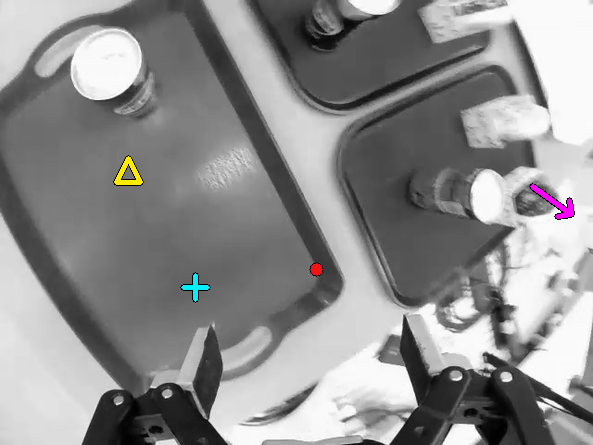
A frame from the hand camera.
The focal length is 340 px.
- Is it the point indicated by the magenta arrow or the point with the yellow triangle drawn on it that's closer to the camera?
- Between the point with the yellow triangle drawn on it and the point indicated by the magenta arrow, the nearer to the camera turns out to be the point with the yellow triangle drawn on it.
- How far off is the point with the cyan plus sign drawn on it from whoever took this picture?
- The distance between the lens and the point with the cyan plus sign drawn on it is 348 millimeters.
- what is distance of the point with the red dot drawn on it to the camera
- The z-distance from the camera to the point with the red dot drawn on it is 385 millimeters.
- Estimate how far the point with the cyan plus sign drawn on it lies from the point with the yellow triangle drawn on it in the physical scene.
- From the point with the yellow triangle drawn on it to the point with the cyan plus sign drawn on it it is 141 millimeters.
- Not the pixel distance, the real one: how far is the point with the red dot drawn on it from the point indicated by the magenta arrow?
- The distance from the point with the red dot drawn on it to the point indicated by the magenta arrow is 866 millimeters.
